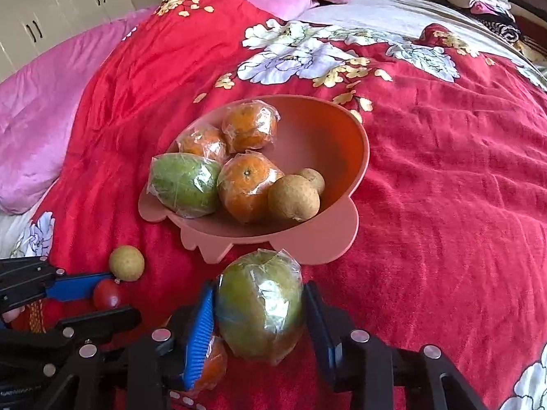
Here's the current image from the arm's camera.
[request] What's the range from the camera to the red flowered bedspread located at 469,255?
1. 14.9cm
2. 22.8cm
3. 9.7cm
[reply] 3
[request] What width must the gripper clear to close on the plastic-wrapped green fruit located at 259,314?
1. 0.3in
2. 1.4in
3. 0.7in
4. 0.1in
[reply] 2
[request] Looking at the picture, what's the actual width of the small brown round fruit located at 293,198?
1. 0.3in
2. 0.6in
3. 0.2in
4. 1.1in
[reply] 4
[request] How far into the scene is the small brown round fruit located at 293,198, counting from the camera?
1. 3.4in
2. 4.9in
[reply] 2
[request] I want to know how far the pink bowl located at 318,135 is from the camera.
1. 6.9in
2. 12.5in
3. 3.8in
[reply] 1
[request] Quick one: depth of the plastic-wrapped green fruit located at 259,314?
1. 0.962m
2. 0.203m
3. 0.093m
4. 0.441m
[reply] 3
